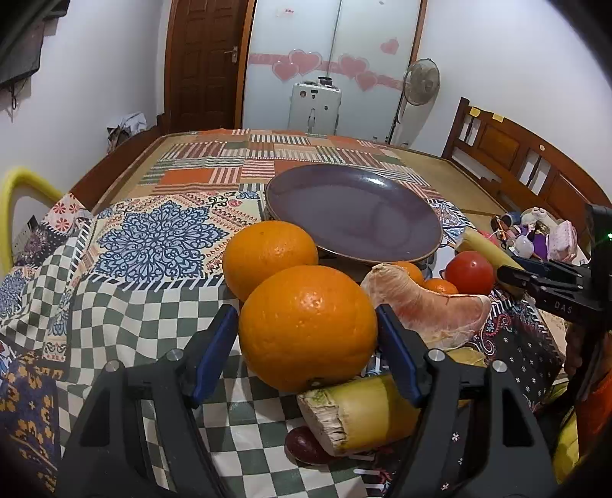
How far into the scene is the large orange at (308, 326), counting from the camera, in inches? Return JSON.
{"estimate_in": 3.3}
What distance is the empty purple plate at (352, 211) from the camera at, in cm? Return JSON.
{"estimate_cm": 25.4}
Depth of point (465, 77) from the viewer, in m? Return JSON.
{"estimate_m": 1.081}
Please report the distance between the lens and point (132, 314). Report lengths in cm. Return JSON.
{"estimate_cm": 13.1}
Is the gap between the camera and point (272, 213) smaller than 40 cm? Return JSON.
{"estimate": true}
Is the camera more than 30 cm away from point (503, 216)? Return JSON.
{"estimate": true}
